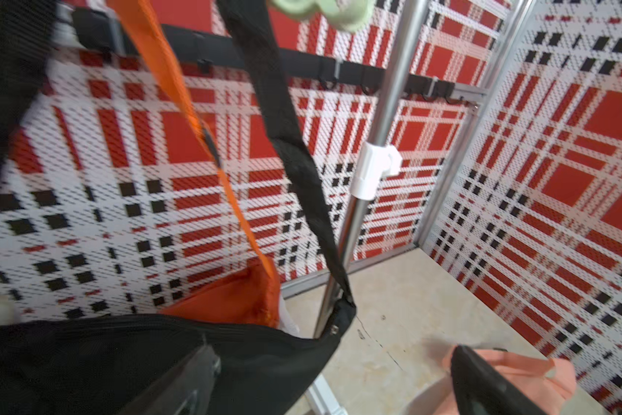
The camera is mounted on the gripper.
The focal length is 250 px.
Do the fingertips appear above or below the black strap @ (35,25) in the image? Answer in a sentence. The fingertips appear below the black strap @ (35,25) in the image.
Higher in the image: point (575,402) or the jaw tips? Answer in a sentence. In the image, the jaw tips appear higher than point (575,402).
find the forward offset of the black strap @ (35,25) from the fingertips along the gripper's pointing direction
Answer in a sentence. The fingertips would come level with the black strap @ (35,25) after a forward move of 19.2cm.
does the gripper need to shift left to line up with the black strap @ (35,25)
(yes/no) yes
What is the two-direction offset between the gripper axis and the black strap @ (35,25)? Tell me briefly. Move the gripper 24.7cm to the left and 12.9cm up.
